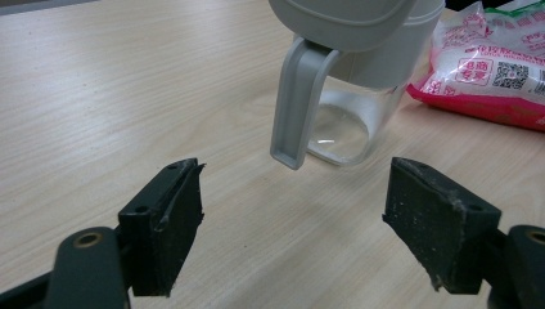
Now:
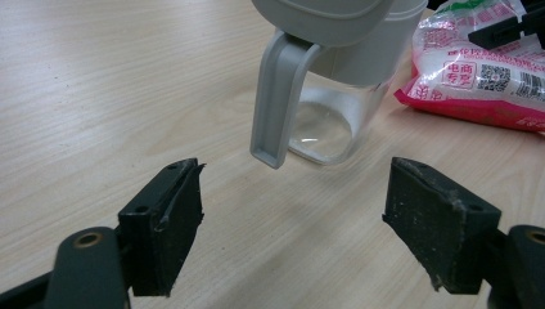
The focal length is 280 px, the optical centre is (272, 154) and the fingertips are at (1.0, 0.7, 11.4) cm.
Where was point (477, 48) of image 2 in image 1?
[495, 46]
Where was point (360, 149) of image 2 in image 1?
[377, 151]
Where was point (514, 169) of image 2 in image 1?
[536, 170]
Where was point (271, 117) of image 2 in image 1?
[292, 120]
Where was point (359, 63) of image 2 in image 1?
[376, 67]
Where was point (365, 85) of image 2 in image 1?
[382, 88]
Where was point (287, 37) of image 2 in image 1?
[307, 44]
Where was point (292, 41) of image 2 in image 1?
[312, 47]
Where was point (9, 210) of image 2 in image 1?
[48, 208]
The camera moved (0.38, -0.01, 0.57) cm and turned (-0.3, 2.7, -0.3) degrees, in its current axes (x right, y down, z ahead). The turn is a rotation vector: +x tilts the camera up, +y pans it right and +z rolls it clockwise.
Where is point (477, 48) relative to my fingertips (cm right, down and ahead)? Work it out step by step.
Match in image 1: (495, 46)
Lens distortion: small
Without the rotation = (495, 46) rotated by (0.3, -2.7, 0.3) degrees = (475, 49)
Disparity in x = 475 - 477 = -2 px, too small to triangulate
Depth: about 24.7 cm
Right of the camera: about 18.3 cm
Down from the camera: about -9.5 cm
From the fingertips = (right, down, depth) - fingertips = (18.3, -9.5, 24.7) - (1.0, 0.7, 11.4) = (17.3, -10.2, 13.3) cm
Would closing now pinch that exact spot? no
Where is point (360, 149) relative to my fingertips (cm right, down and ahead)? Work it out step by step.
Match in image 1: (377, 151)
Lens distortion: small
Without the rotation = (377, 151) rotated by (0.3, -2.7, 0.3) degrees = (362, 150)
Disparity in x = 362 - 360 = 2 px, too small to triangulate
Depth: about 21.5 cm
Right of the camera = (x - centre x) * depth / focal length = (360 - 272) * 21.5 / 280 = 6.8 cm
Down from the camera = (y - centre y) * depth / focal length = (149 - 154) * 21.5 / 280 = -0.4 cm
From the fingertips = (right, down, depth) - fingertips = (6.8, -0.4, 21.5) - (1.0, 0.7, 11.4) = (5.8, -1.1, 10.1) cm
Would closing now pinch that exact spot? no
